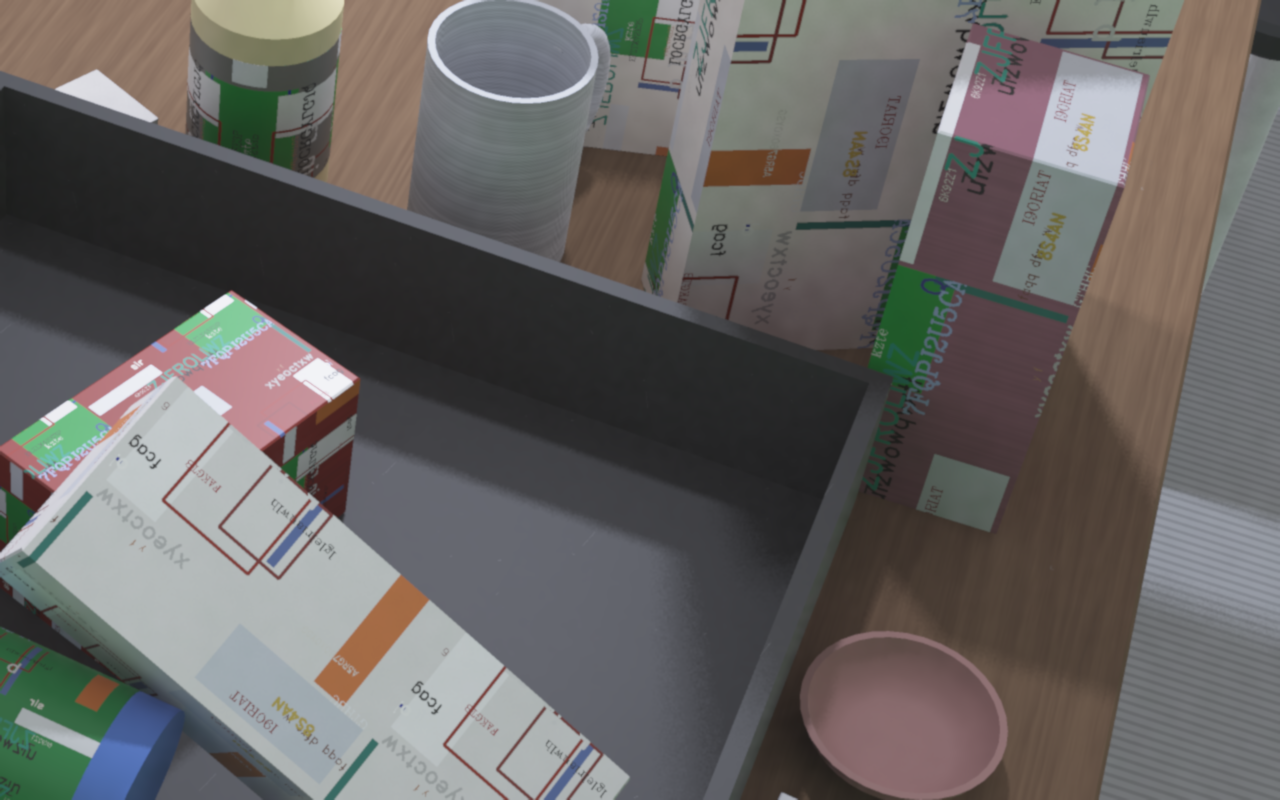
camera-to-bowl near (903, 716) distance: 1.049 metres
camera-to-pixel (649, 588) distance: 1.077 metres
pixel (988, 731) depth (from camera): 1.034 metres
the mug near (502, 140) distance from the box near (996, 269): 0.225 metres
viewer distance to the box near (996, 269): 1.037 metres
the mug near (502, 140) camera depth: 1.129 metres
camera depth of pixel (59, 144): 1.135 metres
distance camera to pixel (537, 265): 1.095 metres
